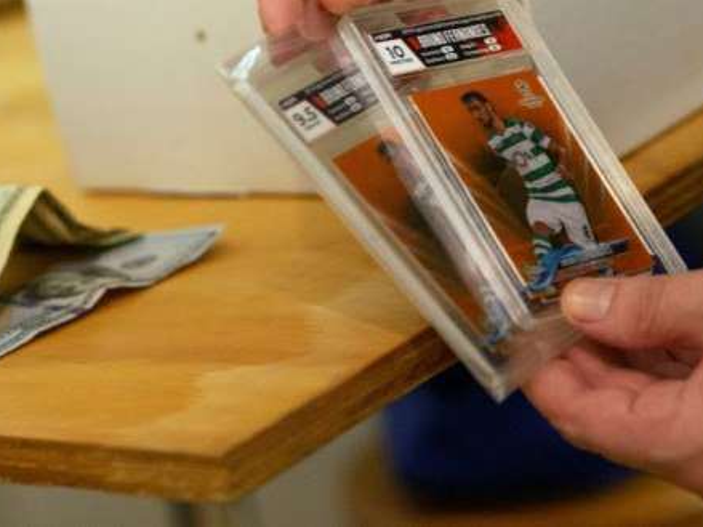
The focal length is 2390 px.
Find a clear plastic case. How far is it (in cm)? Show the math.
Pixel: (391, 202)
Endpoints: (263, 45), (526, 375)
Apparent size = √((526 − 263)² + (375 − 45)²) = 422 px
Physical size ≈ 14.4 cm
Depth = focal length × physical size ÷ apparent size = 2390 × 14.4 ÷ 422 = 81.6 cm
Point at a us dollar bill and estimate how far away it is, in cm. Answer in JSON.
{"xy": [40, 306], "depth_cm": 90.0}
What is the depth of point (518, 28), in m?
0.897
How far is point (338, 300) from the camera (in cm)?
86.7
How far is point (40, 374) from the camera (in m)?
0.840
